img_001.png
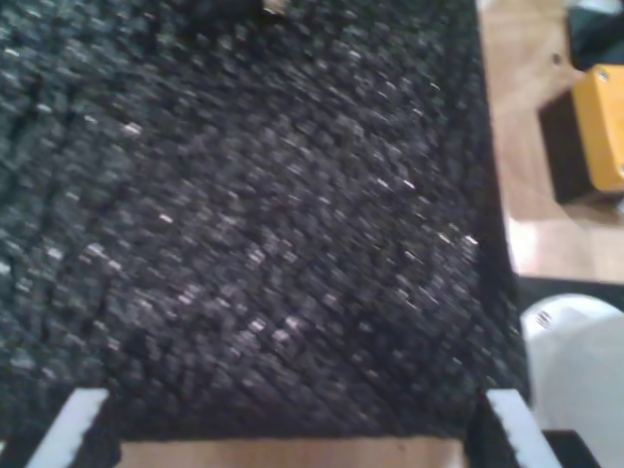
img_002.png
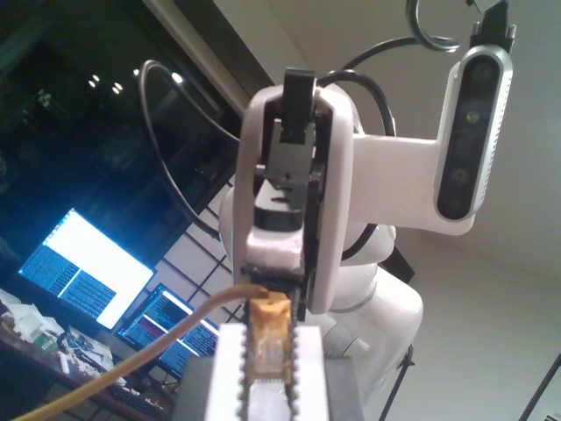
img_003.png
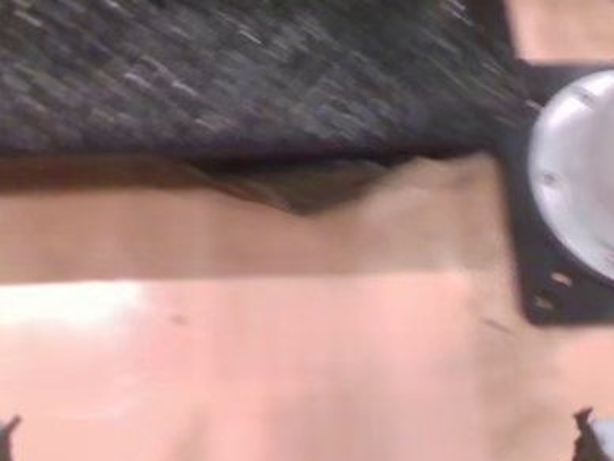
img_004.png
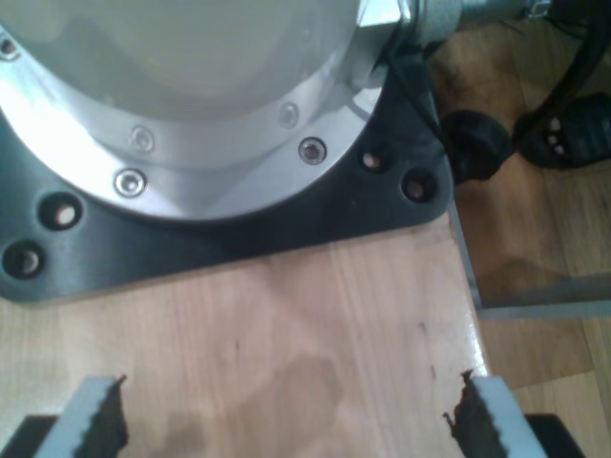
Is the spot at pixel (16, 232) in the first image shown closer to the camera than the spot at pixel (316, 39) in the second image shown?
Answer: Yes.
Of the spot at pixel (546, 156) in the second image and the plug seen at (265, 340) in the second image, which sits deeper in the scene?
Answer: The spot at pixel (546, 156) in the second image.
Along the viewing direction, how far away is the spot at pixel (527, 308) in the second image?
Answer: Approx. 324.8 cm.
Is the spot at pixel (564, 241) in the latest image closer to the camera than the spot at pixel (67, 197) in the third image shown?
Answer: No.
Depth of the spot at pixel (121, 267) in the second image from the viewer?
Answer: Approx. 239.8 cm.
